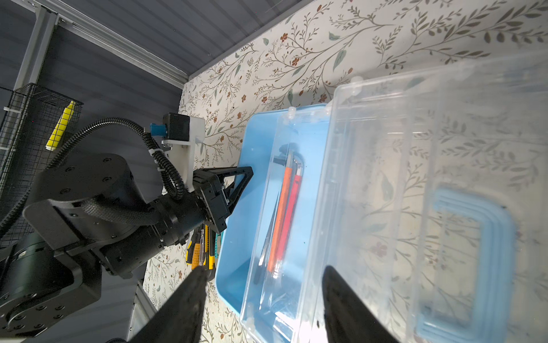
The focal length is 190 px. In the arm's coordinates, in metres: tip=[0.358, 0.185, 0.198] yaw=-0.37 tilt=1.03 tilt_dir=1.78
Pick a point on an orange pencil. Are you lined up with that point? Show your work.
Orange pencil: at (286, 182)
Going straight down, the gripper lands at: (368, 253)
Gap right in the picture ≈ -0.103 m
Gap up in the picture ≈ 0.097 m
Picture right, in the arm's axes = (cos(yaw), sin(yaw)) = (cos(-0.37), sin(-0.37)) = (0.932, -0.362)
Picture up, in the arm's axes = (-sin(yaw), cos(yaw)) = (0.362, 0.932)
Move = gap right * picture right + gap up * picture up = -0.103 * (0.932, -0.362) + 0.097 * (0.362, 0.932) = (-0.061, 0.128) m
New position = tip + move = (0.358, 0.185) + (-0.061, 0.128) = (0.297, 0.313) m
Length of the move = sqrt((-0.061)^2 + 0.128^2) = 0.142 m
Lined up (within 0.02 m)? 0.142 >= 0.02, so no
